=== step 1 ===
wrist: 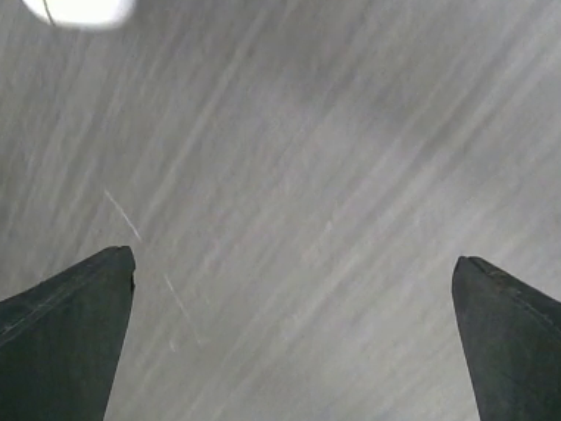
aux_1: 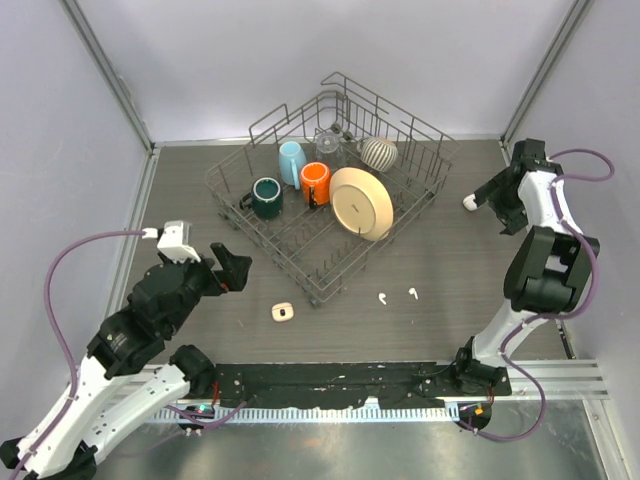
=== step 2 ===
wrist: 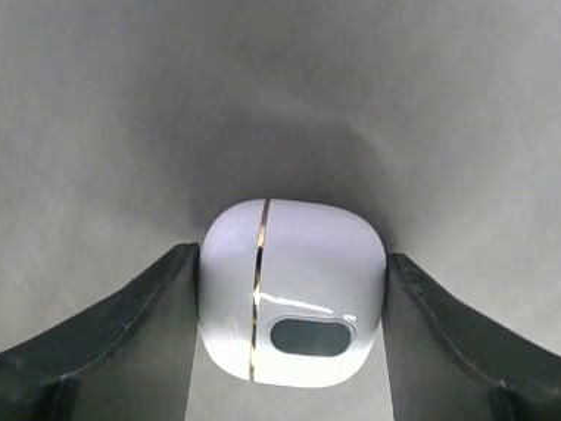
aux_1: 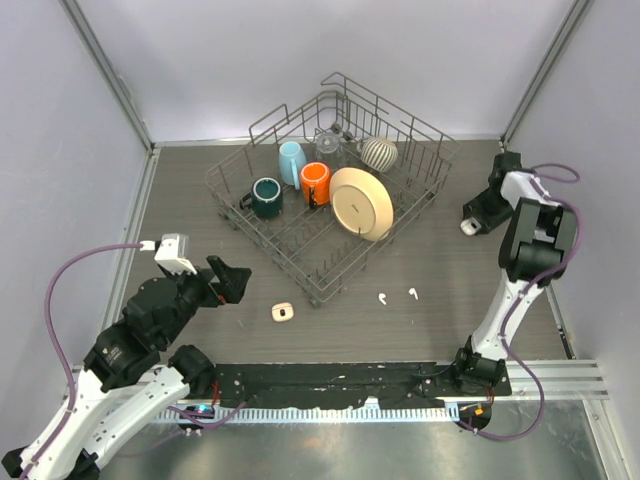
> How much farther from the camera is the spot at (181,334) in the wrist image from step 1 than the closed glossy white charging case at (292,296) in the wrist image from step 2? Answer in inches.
6.7 in.
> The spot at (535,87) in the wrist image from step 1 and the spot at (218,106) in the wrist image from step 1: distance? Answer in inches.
4.8 in.
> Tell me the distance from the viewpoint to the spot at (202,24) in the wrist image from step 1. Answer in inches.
8.7 in.
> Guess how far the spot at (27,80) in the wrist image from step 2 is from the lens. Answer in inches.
5.3 in.
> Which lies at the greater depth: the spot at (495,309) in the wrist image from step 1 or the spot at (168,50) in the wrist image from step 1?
The spot at (168,50) in the wrist image from step 1.
